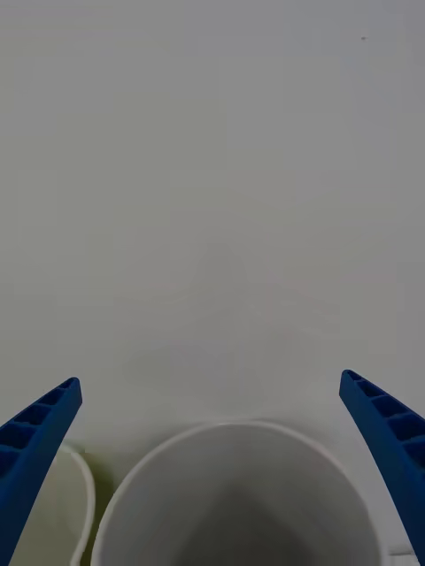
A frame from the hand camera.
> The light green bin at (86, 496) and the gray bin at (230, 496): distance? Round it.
about 6 in
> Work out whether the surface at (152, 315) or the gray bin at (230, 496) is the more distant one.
the gray bin at (230, 496)
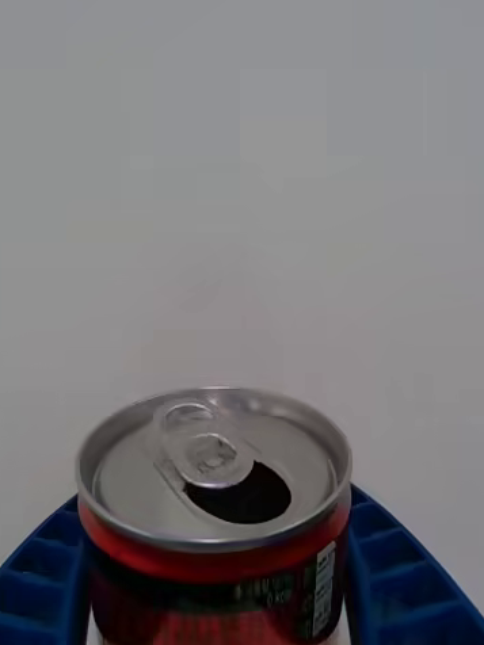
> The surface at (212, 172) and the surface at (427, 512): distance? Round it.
about 8 in
